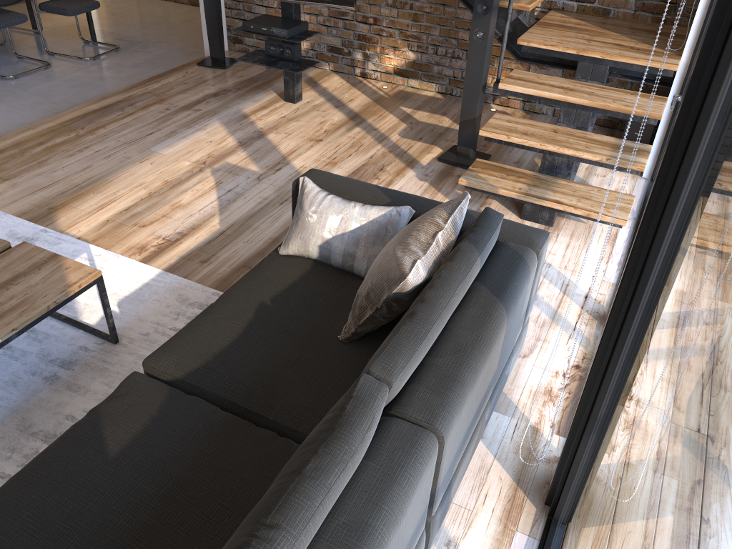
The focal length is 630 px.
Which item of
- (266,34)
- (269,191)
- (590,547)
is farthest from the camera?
(266,34)

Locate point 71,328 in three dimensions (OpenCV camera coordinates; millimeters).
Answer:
(-1200, 180, 2586)

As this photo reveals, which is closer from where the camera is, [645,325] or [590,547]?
[590,547]

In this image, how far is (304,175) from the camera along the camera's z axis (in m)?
2.52

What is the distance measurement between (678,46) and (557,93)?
0.85m

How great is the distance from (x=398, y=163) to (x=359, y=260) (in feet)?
6.04

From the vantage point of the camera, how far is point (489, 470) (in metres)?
2.11

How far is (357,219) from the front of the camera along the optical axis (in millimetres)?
2271

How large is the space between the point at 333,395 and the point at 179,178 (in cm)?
228

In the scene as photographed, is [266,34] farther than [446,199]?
Yes

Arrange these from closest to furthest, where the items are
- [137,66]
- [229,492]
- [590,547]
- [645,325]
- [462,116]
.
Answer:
1. [590,547]
2. [645,325]
3. [229,492]
4. [462,116]
5. [137,66]

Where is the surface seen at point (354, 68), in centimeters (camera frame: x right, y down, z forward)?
(-10, -178, 524)

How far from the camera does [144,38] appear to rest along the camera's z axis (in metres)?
6.57

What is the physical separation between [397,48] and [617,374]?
4.10 metres

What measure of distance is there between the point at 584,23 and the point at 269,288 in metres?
3.00

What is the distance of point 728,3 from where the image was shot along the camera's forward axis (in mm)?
1124

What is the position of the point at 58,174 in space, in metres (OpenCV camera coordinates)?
(-1.78, -0.63, 3.66)

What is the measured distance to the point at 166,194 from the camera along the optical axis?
353cm

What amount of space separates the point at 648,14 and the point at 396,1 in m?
1.79

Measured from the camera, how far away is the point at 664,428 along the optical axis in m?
0.54

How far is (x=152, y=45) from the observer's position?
640cm

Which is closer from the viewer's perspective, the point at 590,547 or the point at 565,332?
the point at 590,547

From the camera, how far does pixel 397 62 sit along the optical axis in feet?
16.5
